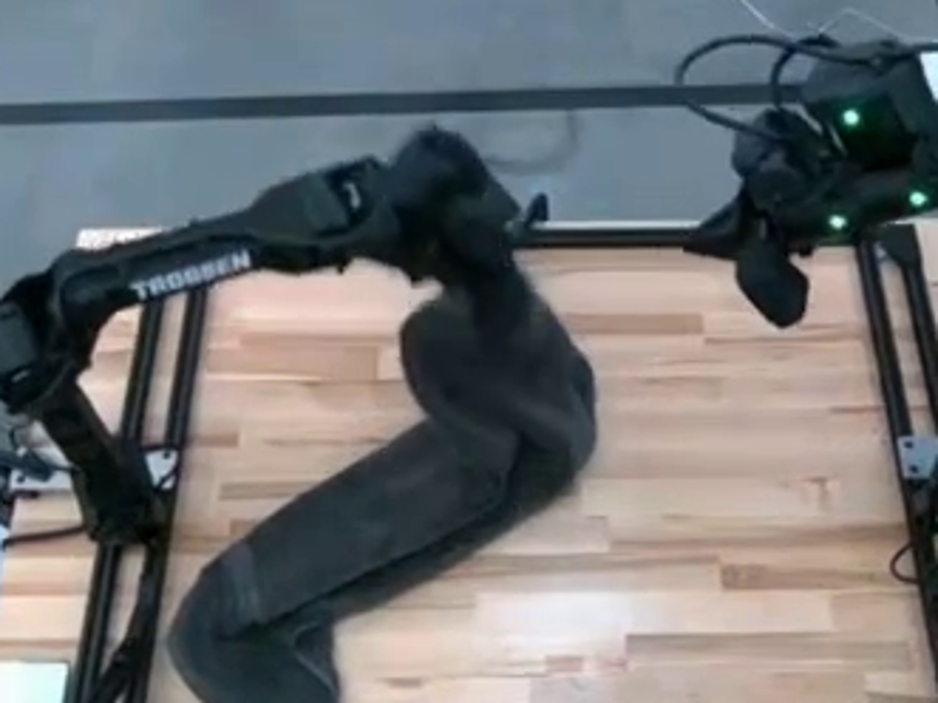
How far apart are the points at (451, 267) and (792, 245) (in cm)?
29.6
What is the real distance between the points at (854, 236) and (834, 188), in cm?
4.9
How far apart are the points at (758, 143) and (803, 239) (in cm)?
9.0
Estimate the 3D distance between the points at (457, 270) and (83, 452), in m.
0.383
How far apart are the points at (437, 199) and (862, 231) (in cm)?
33.3
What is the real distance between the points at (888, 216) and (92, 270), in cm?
58.2
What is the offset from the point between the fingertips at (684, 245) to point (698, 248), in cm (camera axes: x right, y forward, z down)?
0.9, -1.3, 0.4
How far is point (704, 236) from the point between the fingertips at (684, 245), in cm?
2.8
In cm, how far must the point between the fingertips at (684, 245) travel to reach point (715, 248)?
3.3
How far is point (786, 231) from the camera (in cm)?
68.4
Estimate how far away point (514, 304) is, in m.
0.786
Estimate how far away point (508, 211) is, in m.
0.797
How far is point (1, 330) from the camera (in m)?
0.688
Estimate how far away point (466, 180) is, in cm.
73.7
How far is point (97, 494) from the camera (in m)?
0.886
